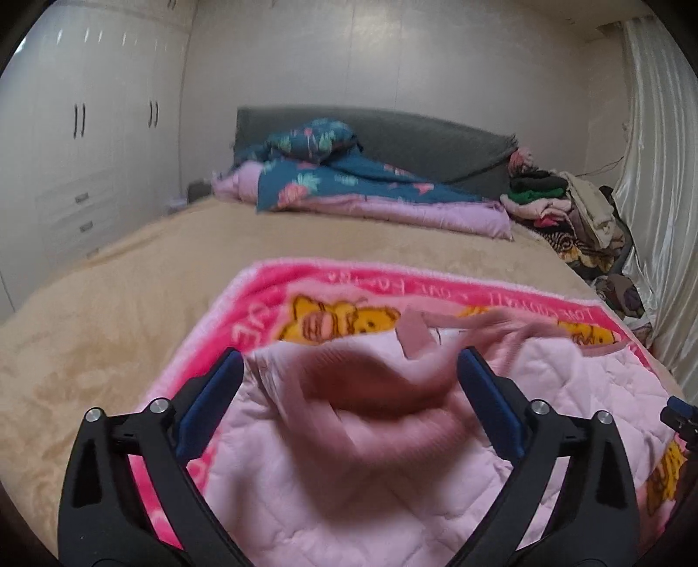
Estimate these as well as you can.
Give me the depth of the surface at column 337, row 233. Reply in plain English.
I'd estimate 965 millimetres.
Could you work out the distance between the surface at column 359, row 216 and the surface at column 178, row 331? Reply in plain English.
About 892 millimetres.
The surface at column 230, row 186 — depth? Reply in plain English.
1360 millimetres, roughly.
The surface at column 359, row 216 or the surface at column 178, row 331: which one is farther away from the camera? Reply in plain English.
The surface at column 359, row 216 lies farther out.
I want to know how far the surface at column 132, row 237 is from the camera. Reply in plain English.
It's about 791 millimetres away.
